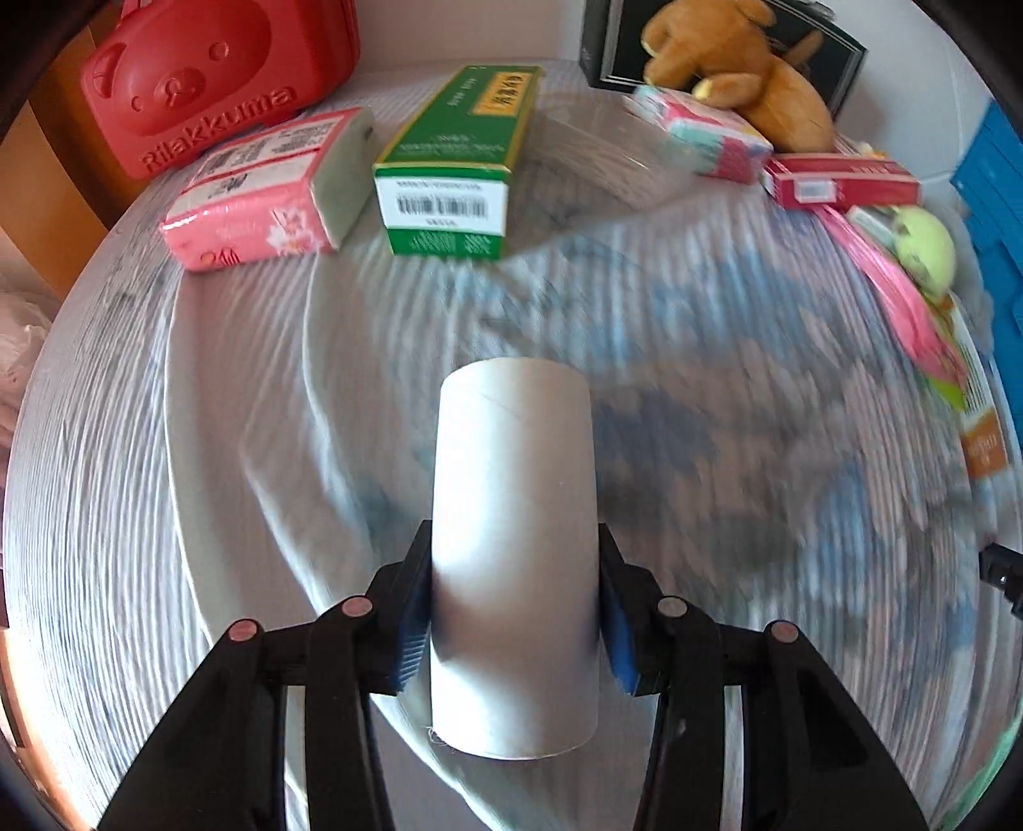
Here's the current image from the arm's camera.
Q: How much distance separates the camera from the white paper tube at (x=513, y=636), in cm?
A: ~8 cm
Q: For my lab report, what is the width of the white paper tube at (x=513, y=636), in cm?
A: ~4 cm
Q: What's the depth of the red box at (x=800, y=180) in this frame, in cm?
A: ~17 cm
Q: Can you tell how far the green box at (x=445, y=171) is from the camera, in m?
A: ~0.12 m
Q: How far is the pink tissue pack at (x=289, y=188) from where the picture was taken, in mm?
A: ~127 mm
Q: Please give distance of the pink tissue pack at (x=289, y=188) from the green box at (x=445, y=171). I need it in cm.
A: ~7 cm
